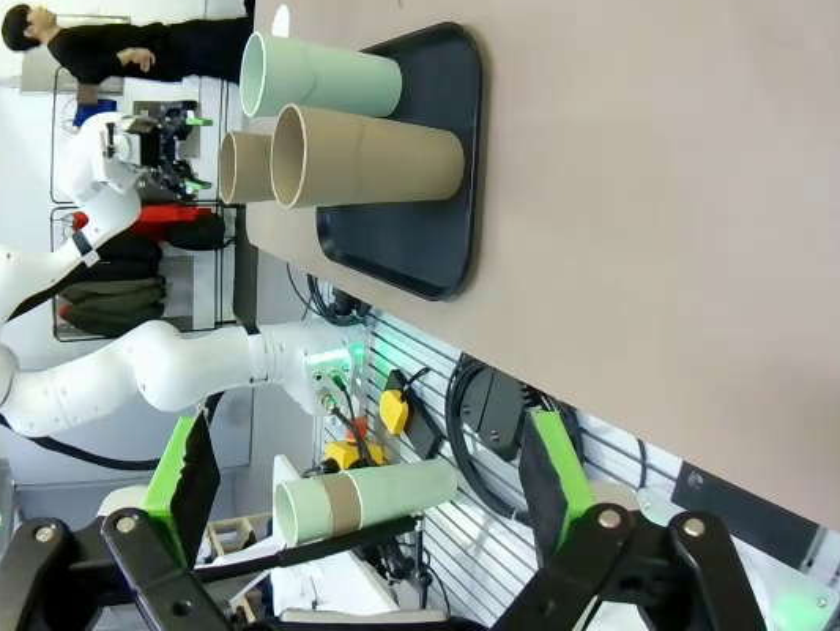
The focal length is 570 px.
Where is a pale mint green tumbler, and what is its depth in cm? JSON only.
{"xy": [284, 71], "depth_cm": 51.7}
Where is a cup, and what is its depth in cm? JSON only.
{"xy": [330, 158], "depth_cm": 43.3}
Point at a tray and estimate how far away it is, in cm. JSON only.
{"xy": [410, 245], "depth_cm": 59.0}
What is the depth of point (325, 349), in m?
1.008
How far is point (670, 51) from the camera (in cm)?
30.3
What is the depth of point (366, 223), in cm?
67.5
